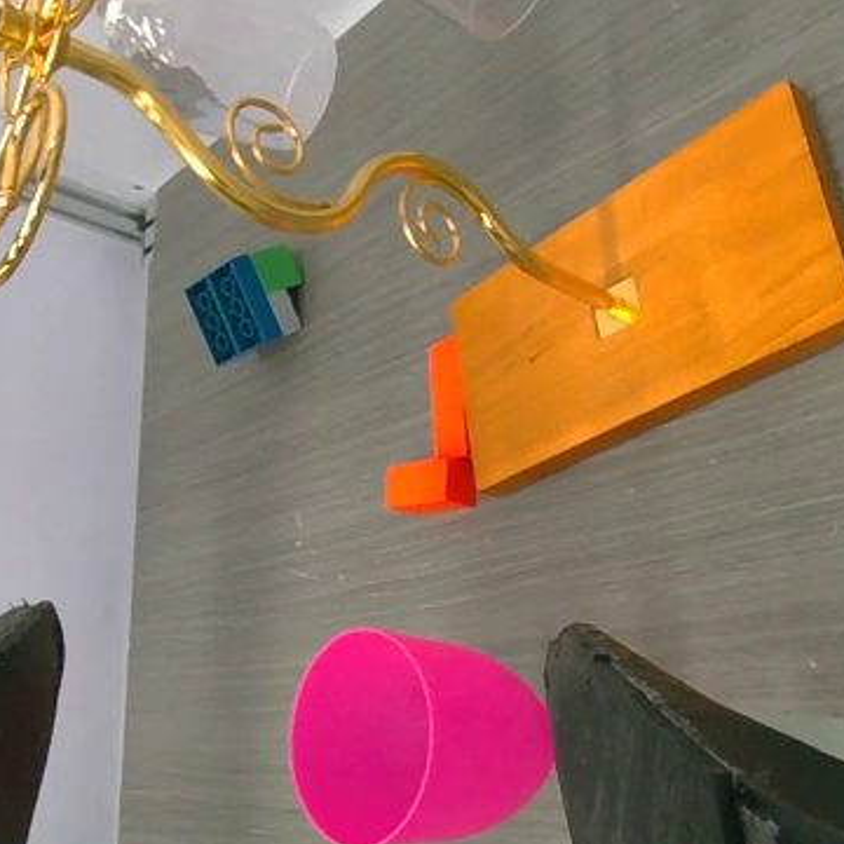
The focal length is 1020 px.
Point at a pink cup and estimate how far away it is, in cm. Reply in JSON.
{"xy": [439, 767], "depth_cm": 35.3}
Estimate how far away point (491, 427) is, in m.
0.553
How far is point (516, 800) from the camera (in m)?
0.399
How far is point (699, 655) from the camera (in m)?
0.456
